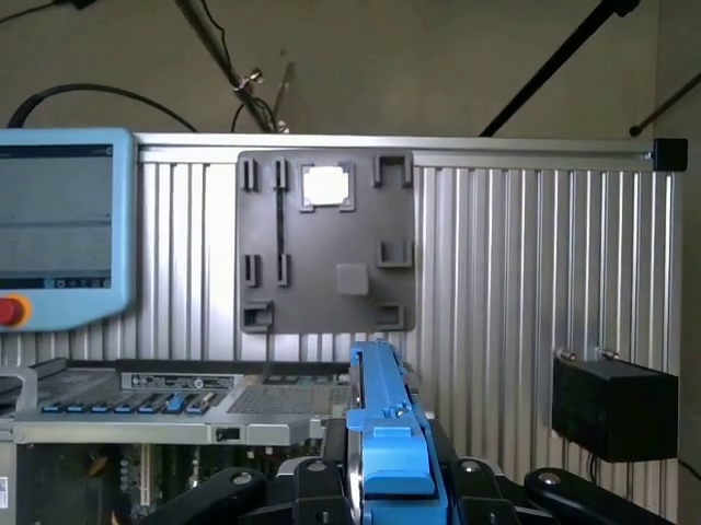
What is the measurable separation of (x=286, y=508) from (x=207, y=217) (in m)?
0.456

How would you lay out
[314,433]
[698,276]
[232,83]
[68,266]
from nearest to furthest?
[314,433]
[68,266]
[232,83]
[698,276]

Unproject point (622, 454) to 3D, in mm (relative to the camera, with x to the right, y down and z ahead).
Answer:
(267, 183, 417)

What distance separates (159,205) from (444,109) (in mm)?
1084

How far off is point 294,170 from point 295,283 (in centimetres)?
13.4

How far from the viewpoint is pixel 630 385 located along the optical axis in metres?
0.421

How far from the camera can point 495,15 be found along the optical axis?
4.476 feet

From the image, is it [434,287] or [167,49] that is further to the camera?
[167,49]

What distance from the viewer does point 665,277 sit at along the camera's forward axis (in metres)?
0.518

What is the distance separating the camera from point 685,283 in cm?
110.2

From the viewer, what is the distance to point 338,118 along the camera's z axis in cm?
135.1

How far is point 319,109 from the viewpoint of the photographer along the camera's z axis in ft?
4.429

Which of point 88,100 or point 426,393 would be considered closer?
point 426,393

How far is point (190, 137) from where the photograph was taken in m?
0.513

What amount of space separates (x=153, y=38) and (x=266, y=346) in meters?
1.288

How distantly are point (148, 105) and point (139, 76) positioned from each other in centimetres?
10.1

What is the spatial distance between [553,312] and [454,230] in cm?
15.6

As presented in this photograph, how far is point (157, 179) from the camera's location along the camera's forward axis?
1.690 feet

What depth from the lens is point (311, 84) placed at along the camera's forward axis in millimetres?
1352

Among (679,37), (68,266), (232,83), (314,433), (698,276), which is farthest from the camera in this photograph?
(679,37)

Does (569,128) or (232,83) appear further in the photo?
(569,128)

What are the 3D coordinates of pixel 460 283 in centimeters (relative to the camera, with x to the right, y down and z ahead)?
(13.3, 1.9, 51.6)

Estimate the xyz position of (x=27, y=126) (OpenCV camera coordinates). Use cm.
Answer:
(-101.8, -44.8, 134.8)
